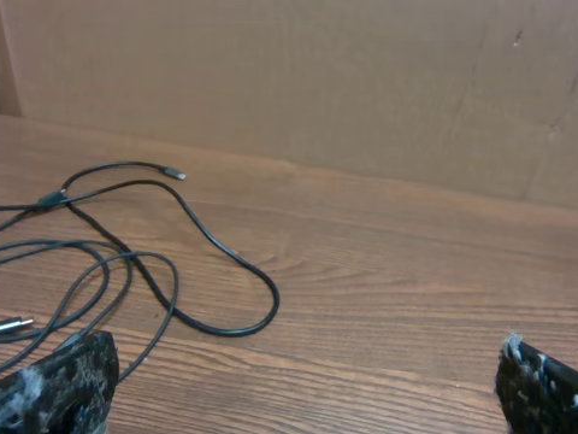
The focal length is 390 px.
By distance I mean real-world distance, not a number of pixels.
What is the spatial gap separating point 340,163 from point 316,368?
371 millimetres

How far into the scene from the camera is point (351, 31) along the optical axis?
1.662ft

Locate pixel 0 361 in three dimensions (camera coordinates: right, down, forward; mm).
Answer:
(-193, 97, 272)

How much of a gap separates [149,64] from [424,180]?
1.436ft

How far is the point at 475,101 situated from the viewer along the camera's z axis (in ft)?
1.730

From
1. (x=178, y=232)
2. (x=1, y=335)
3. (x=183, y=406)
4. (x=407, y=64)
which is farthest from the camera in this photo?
(x=407, y=64)

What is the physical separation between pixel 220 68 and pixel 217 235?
0.864 ft

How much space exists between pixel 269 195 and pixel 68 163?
269mm

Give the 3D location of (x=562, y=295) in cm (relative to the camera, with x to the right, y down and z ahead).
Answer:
(29.0, 8.4, 39.4)

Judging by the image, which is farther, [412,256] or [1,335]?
[412,256]

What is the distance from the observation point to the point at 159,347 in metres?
0.294

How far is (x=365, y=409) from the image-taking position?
266mm

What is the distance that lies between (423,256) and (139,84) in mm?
465

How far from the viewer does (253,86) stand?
1.839ft

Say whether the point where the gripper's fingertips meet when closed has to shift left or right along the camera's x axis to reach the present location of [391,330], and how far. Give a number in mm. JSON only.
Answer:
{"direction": "right", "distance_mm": 84}

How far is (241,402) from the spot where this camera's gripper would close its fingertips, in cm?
19.3

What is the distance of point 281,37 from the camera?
52.3 centimetres

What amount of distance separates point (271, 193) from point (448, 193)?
273 mm

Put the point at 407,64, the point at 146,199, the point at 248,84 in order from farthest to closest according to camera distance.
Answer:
the point at 248,84
the point at 407,64
the point at 146,199

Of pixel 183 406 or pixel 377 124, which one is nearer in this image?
pixel 183 406

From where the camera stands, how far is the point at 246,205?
19.08 inches

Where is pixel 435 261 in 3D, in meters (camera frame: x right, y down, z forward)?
(0.163, 0.049, 0.426)

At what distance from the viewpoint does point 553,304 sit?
14.98 inches

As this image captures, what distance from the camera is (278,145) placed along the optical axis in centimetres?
60.1

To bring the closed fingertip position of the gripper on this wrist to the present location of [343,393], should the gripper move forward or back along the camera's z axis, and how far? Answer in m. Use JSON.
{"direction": "forward", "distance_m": 0.180}

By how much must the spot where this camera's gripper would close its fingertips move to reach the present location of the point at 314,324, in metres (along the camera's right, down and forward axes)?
(0.017, 0.057, 0.233)

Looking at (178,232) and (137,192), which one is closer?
(178,232)
